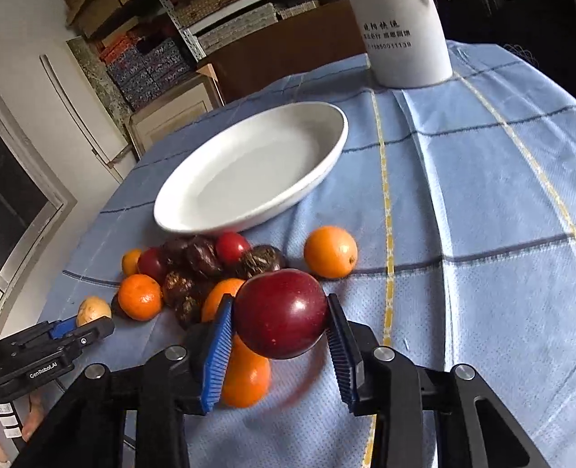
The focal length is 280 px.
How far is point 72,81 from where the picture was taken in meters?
1.01

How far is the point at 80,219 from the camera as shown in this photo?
1130mm

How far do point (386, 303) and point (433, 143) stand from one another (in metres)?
0.19

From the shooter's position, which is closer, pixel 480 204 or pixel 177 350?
pixel 177 350

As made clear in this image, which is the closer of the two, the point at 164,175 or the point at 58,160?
the point at 164,175

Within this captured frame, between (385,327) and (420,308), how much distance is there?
1.01 inches

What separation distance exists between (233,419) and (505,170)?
29.5 centimetres

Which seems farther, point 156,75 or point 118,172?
point 118,172

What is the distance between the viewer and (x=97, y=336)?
0.19 m

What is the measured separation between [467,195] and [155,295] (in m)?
0.29

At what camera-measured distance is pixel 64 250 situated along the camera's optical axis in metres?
1.03

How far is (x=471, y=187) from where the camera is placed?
0.652 ft

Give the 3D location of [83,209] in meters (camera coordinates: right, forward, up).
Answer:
(-1.052, 1.153, 0.122)

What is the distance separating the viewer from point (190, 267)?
0.24 metres

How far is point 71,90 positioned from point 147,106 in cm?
49.0

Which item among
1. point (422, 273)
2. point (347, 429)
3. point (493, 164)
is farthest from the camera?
point (493, 164)

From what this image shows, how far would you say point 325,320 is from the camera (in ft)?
0.35

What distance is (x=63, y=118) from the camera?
1008 mm

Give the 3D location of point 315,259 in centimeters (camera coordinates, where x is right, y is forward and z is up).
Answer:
(1.9, 19.2, -1.7)

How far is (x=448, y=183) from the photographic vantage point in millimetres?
212

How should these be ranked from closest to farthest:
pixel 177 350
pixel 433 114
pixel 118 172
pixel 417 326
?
pixel 177 350 → pixel 417 326 → pixel 433 114 → pixel 118 172

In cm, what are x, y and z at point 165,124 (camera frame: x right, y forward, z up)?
(-64.9, 129.4, 58.1)

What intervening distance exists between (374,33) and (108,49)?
1624 mm
